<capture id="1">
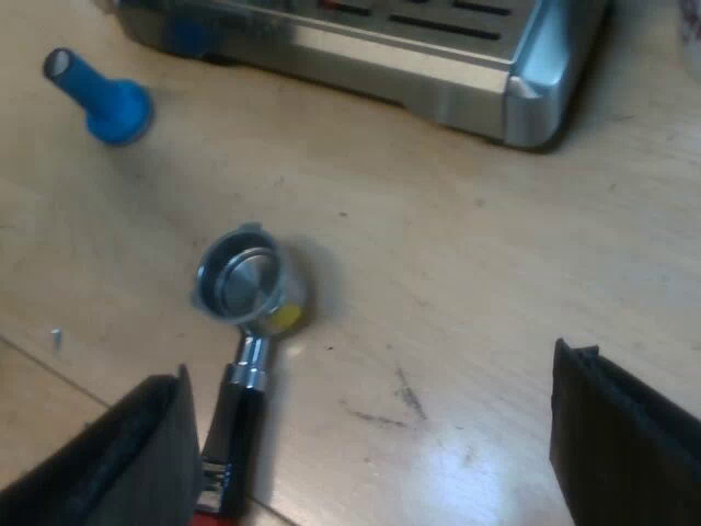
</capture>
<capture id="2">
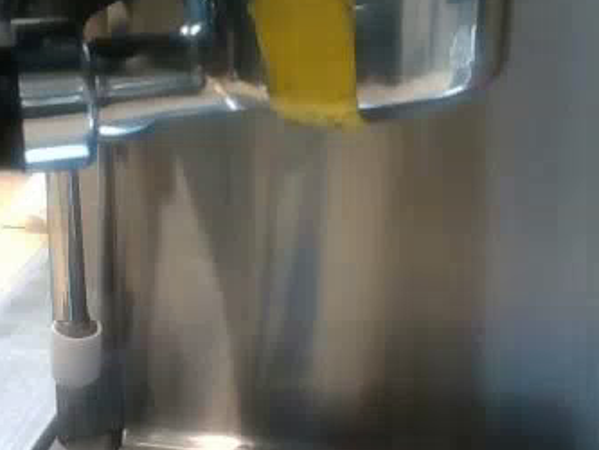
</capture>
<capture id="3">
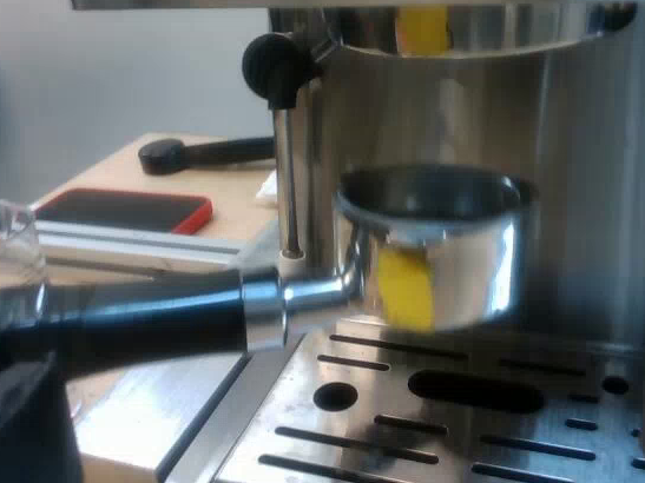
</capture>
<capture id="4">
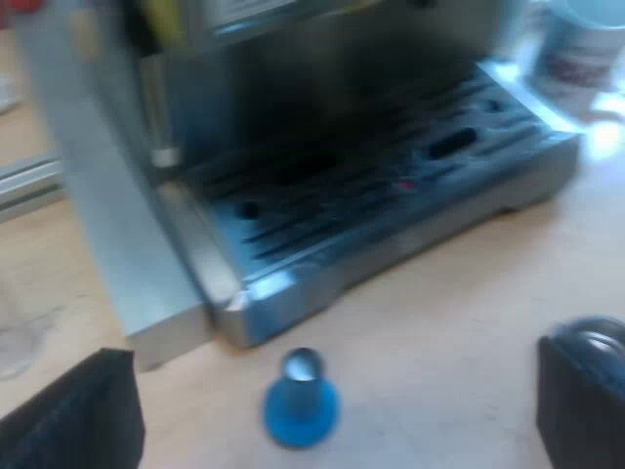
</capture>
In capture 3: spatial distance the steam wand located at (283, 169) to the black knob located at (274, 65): 0.046 m
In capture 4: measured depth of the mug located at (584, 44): 0.507 m
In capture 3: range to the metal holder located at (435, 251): 0.205 m
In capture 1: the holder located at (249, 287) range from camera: 0.401 m
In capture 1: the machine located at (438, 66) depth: 0.363 m
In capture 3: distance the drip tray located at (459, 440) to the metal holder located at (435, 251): 0.103 m
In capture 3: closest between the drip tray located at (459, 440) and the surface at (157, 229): The drip tray located at (459, 440)
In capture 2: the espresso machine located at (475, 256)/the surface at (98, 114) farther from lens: The espresso machine located at (475, 256)
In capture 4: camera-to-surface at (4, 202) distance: 0.477 m
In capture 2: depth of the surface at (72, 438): 0.301 m
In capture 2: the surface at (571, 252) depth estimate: 0.253 m
